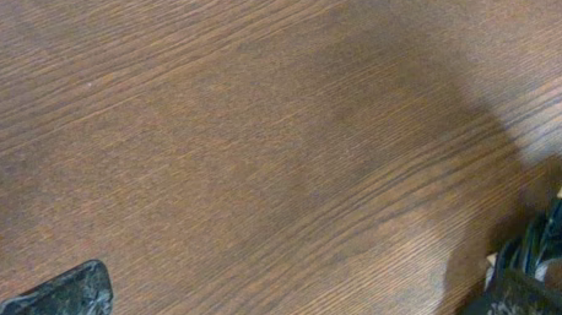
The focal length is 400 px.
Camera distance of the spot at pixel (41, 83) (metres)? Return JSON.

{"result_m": 0.282}

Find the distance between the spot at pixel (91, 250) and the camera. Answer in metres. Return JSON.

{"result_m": 0.265}

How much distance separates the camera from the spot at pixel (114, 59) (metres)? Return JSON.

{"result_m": 0.288}

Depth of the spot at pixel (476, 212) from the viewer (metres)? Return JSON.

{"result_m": 0.283}

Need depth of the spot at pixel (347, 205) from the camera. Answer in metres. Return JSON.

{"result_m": 0.279}

